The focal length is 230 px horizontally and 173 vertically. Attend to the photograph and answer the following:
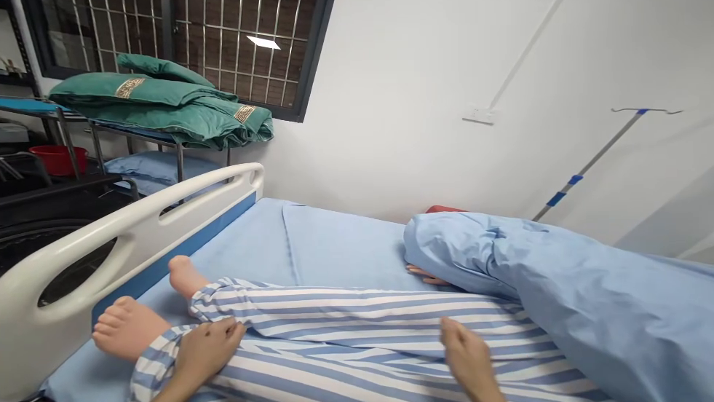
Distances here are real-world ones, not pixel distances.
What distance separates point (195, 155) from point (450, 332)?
157.2 cm

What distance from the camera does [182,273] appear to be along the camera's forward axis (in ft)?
1.267

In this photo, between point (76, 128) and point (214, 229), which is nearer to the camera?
point (214, 229)

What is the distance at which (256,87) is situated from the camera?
6.281 feet

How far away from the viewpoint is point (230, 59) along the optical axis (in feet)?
6.324

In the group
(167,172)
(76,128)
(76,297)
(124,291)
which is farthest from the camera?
(76,128)

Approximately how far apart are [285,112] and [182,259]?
4.210 feet

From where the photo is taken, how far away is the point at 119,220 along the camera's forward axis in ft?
1.032

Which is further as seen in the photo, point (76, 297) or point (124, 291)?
point (124, 291)

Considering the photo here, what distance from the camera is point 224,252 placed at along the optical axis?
0.625 metres

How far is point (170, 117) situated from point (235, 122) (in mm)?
265

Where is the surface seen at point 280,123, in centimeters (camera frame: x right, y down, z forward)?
(-50.7, -67.2, 138.7)

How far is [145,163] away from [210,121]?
2.280ft

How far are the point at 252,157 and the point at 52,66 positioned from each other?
1.463 metres

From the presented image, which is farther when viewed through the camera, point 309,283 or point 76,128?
point 76,128

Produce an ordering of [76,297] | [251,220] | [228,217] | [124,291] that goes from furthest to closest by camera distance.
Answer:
[251,220]
[228,217]
[124,291]
[76,297]

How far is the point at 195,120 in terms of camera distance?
31.47 inches

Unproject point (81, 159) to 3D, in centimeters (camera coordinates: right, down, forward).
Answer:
(-176.1, -34.5, 112.8)

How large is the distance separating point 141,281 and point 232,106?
1000mm

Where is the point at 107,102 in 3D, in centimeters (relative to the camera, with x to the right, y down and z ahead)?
(-112.5, -58.7, 80.1)

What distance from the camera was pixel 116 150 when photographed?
1442 mm

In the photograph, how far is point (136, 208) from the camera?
0.348 m

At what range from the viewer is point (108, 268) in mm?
336
